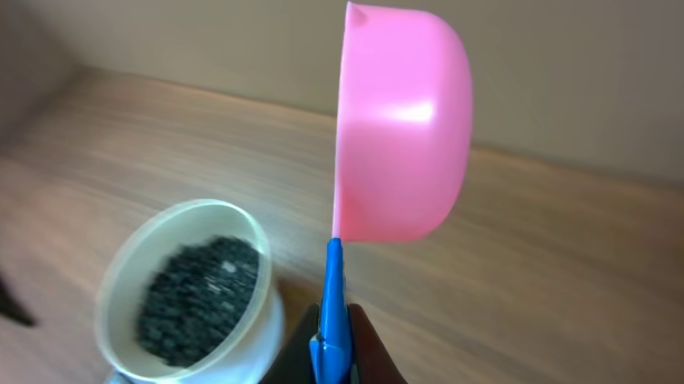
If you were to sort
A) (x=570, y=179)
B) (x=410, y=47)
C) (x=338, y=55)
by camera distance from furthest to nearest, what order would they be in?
(x=338, y=55) > (x=570, y=179) > (x=410, y=47)

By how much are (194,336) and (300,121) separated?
1.123 feet

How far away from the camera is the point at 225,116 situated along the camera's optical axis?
24.19 inches

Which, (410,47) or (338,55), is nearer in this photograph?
(410,47)

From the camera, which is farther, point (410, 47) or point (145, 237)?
point (145, 237)

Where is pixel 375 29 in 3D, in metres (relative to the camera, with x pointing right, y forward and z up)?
(0.009, 0.096, 0.044)

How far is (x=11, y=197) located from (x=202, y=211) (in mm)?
537

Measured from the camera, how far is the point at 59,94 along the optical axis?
0.821 metres

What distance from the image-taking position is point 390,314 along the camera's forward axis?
365 mm

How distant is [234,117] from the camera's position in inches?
23.87

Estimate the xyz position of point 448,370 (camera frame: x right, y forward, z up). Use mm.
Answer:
(96, 326, -161)

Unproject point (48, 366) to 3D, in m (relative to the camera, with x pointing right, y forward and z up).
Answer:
(-0.356, 0.426, -0.212)

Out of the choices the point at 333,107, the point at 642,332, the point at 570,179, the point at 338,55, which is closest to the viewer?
the point at 642,332

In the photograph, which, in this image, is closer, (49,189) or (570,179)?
(570,179)

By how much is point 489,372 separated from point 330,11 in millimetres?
392

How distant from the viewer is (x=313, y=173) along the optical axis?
0.495 meters

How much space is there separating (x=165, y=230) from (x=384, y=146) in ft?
1.115

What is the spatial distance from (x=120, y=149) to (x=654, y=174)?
771 mm

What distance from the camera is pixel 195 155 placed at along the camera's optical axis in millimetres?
577

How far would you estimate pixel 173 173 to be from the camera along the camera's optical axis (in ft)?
1.857

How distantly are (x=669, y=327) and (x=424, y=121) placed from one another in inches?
14.10

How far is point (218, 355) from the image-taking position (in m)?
0.277

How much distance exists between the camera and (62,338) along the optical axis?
1.457 ft
